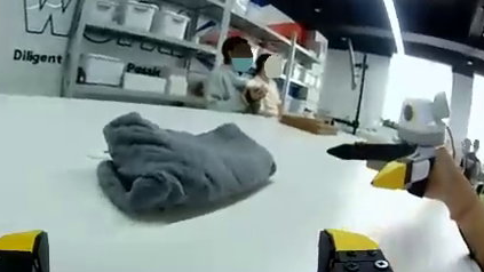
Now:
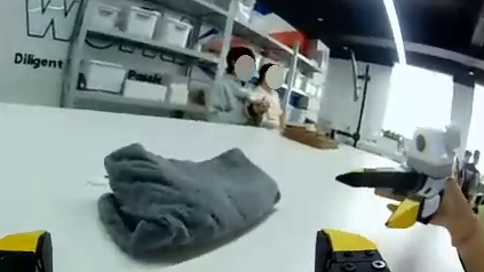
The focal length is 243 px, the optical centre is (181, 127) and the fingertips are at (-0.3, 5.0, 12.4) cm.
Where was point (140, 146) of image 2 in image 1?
[138, 114]
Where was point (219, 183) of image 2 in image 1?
[214, 150]
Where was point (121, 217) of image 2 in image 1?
[119, 179]
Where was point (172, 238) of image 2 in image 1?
[167, 194]
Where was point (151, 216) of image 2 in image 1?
[147, 173]
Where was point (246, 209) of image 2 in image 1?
[241, 175]
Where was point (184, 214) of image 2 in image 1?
[179, 171]
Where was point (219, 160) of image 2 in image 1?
[215, 133]
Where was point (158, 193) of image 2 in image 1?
[154, 154]
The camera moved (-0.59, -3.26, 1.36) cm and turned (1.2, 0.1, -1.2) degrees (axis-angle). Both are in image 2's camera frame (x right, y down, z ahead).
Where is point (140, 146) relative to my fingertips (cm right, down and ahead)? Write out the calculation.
Match in image 1: (138, 114)
Lens distortion: small
Corrected for the turn = (138, 114) rotated by (-1.2, -0.1, 1.2) degrees = (138, 118)
Shift in y = 118 − 146 = -28 px
Pixels from centre = 118 − 127 = -9 px
Depth = (focal length × move down − pixels from centre × move ahead) ÷ shift = (243 × (-3.26) − (-9) × 1.36) ÷ (-28) = (-792.18 − (-12.24)) ÷ (-28) = -779.94 ÷ (-28) = 27.9 cm
Right of the camera = (x − centre x) × depth ÷ focal length = (140 − 181) × 27.9 ÷ 243 = -4.7 cm
Down from the camera = (y − centre y) × depth ÷ focal length = (146 − 127) × 27.9 ÷ 243 = 2.2 cm
From the fingertips = (right, down, depth) − fingertips = (-4.7, 2.2, 27.9) − (-0.3, 5.0, 12.4) = (-4.4, -2.8, 15.5) cm
Is that point where the fingertips would close? no
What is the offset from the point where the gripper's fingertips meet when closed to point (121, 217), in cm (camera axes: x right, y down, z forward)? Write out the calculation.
Match in image 1: (119, 179)
Lens distortion: too large to triangulate
Depth by eye ≈ 22.5 cm
Right of the camera ≈ -5.9 cm
Down from the camera ≈ 9.0 cm
From the fingertips = (right, down, depth) − fingertips = (-5.9, 9.0, 22.5) − (-0.3, 5.0, 12.4) = (-5.6, 4.0, 10.1) cm
Is that point where the fingertips would close? no
